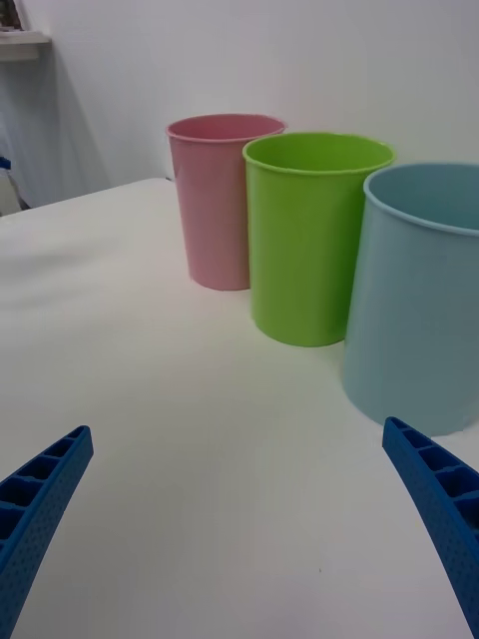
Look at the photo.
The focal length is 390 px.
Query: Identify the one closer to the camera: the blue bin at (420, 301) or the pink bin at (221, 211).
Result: the blue bin
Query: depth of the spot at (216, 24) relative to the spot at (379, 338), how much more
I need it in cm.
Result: 30.7 cm
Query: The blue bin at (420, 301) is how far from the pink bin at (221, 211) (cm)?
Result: 30.0 cm
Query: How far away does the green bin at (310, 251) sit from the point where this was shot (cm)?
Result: 41.1 cm
